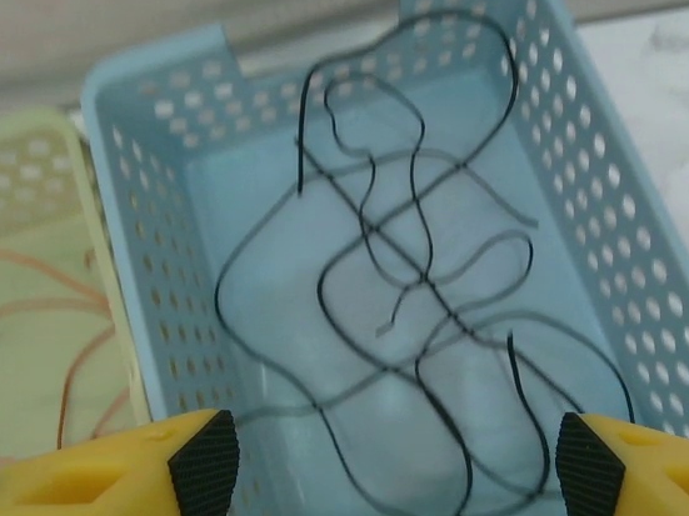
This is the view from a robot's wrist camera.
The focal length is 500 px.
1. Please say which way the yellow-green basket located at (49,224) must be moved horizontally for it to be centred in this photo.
Right.
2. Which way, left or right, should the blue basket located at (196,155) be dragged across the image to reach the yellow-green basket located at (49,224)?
Left.
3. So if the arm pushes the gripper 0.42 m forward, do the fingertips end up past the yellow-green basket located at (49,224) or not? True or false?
True.
